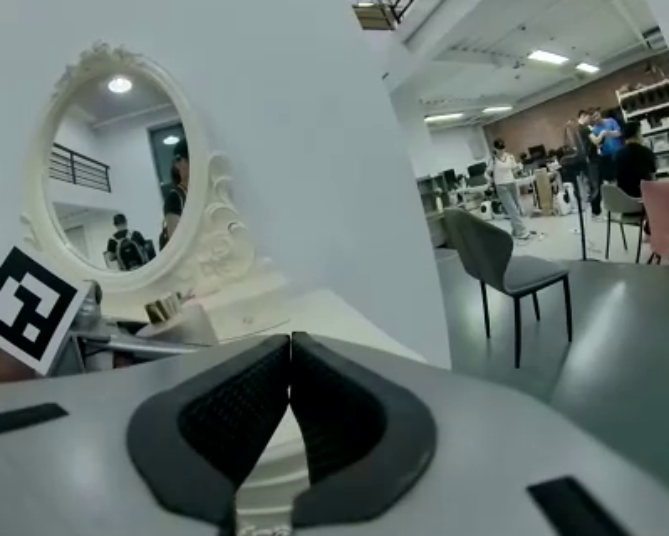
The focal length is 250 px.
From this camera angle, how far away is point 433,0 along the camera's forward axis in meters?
1.575

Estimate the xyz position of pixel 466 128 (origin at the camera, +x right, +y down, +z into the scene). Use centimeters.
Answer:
(274.4, -261.2, 435.0)

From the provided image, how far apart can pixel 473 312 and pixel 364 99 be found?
1708mm

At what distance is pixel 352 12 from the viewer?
62.4 centimetres

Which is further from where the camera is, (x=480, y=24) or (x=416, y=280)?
(x=480, y=24)

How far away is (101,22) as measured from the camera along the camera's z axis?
12.81 inches

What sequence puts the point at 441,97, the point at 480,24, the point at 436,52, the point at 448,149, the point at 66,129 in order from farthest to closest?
the point at 448,149
the point at 441,97
the point at 436,52
the point at 480,24
the point at 66,129

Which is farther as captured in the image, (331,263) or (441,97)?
(441,97)

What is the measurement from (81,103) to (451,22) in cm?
293.6

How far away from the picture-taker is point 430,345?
2.912ft

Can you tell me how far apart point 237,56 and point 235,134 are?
0.256m

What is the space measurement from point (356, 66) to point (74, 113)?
888 mm

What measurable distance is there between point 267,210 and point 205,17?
64.5cm

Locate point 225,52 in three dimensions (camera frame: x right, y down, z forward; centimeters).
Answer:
(-29.7, -60.4, 50.7)

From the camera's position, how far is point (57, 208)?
42.3 centimetres

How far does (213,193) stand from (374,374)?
585 millimetres

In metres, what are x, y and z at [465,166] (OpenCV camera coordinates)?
(2.547, -1.798, 4.394)

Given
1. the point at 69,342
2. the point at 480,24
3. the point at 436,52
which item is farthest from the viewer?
the point at 436,52

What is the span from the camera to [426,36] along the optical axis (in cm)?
195.4

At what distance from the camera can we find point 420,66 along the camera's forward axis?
235.7 centimetres

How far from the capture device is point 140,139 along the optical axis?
48.6 cm

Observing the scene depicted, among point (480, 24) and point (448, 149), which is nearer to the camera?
point (480, 24)

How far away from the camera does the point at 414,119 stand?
11.971 ft
